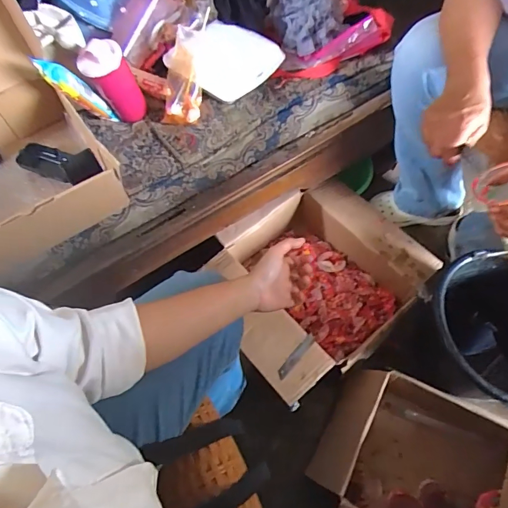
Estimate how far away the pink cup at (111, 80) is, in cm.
72.2
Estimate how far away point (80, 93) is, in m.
0.673
